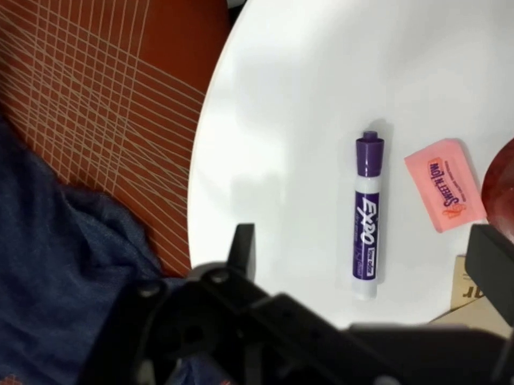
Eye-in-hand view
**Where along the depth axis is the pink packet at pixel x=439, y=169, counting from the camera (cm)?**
26.2 centimeters

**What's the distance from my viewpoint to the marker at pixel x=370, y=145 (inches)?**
9.7 inches

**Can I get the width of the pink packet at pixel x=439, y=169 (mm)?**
35 millimeters

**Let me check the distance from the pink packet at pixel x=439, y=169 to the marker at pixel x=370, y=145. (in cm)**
5.3 centimeters

